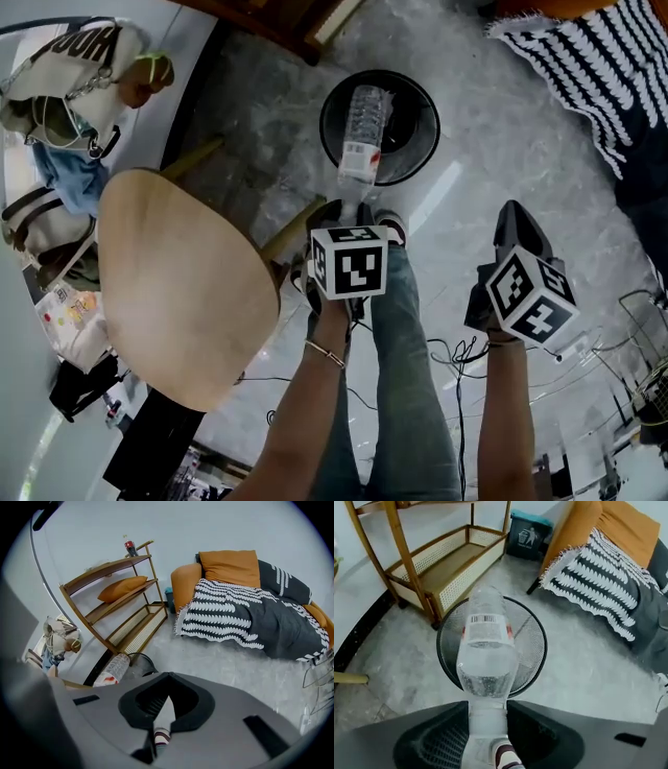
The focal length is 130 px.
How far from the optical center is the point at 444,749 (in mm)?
54

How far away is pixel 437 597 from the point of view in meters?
0.40

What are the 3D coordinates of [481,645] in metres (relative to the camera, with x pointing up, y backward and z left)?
(-0.009, -0.104, 0.016)

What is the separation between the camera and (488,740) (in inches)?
14.82

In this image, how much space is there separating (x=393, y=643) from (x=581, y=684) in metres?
0.88

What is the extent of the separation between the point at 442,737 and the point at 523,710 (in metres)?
0.05

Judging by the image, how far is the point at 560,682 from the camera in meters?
0.53

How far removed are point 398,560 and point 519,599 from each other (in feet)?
2.06

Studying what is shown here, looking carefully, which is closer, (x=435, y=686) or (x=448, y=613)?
(x=448, y=613)

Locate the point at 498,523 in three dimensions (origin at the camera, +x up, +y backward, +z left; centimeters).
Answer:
(88.2, -84.0, -0.1)

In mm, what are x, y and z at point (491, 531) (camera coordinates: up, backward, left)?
(652, -684, 43)

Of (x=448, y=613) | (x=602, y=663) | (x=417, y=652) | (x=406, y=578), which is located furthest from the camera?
(x=602, y=663)

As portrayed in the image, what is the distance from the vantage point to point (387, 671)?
0.39m

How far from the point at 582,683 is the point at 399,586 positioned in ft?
2.97

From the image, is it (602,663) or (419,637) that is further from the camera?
(602,663)

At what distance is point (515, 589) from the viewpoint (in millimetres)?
721

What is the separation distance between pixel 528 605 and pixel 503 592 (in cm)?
15.4

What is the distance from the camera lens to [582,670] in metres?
0.58

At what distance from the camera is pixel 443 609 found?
0.47 m

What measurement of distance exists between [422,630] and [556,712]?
576mm

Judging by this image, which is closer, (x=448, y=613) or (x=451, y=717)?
(x=451, y=717)

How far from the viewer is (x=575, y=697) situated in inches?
19.94

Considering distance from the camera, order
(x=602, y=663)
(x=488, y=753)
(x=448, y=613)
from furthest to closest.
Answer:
1. (x=602, y=663)
2. (x=488, y=753)
3. (x=448, y=613)
